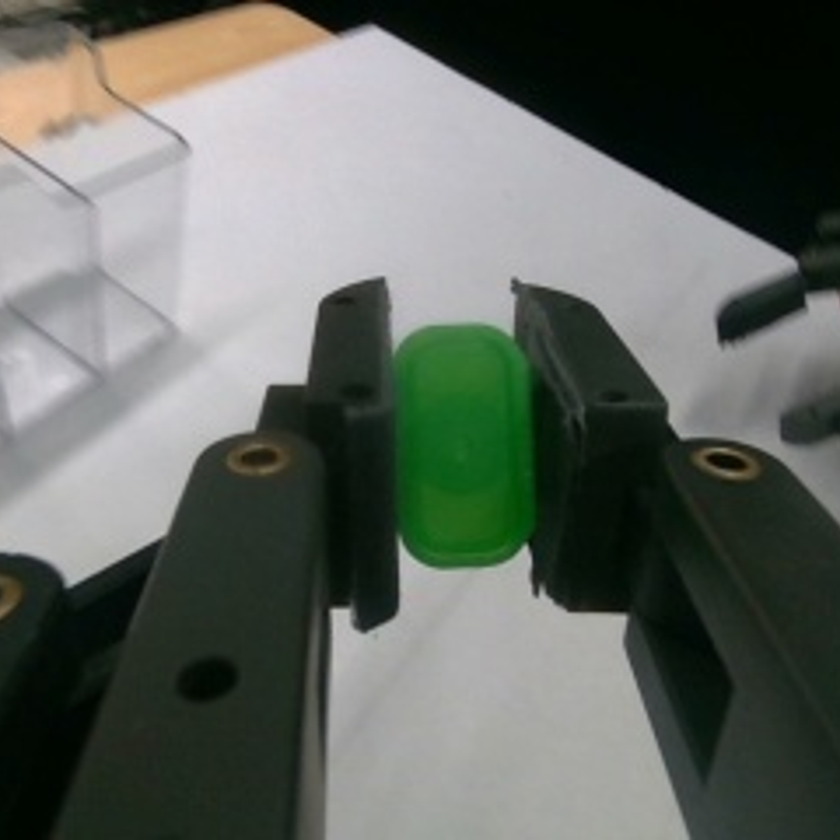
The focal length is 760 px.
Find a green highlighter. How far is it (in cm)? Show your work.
Position in the image: (463, 376)
Opposite edges: (462, 326), (468, 564)
Span in pixels = √((468 − 462)² + (564 − 326)²) = 238 px
Physical span ≈ 3.0 cm
Depth = focal length × physical span ÷ span in pixels = 760 × 3.0 ÷ 238 = 9.6 cm
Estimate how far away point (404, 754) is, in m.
0.221
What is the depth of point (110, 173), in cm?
23.1
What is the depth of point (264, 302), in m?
0.341
